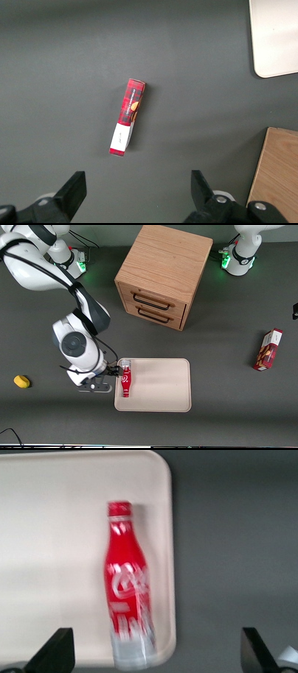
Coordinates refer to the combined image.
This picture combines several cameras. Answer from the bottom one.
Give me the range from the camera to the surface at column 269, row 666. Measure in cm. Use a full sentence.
From the lens, the surface at column 269, row 666 is about 10.6 cm away.
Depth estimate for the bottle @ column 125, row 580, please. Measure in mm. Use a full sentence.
The estimated depth of the bottle @ column 125, row 580 from the camera is 331 mm.
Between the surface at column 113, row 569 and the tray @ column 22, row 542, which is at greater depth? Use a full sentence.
Measured from the camera, the farther of the surface at column 113, row 569 and the tray @ column 22, row 542 is the tray @ column 22, row 542.
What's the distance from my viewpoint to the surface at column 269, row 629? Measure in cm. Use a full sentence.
Looking through the camera, the surface at column 269, row 629 is about 36.4 cm away.
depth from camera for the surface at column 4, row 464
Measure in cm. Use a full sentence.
From the viewpoint of this photo, the surface at column 4, row 464 is 37.3 cm away.
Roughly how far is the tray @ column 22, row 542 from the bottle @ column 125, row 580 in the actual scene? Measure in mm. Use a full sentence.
From the tray @ column 22, row 542 to the bottle @ column 125, row 580 it is 157 mm.
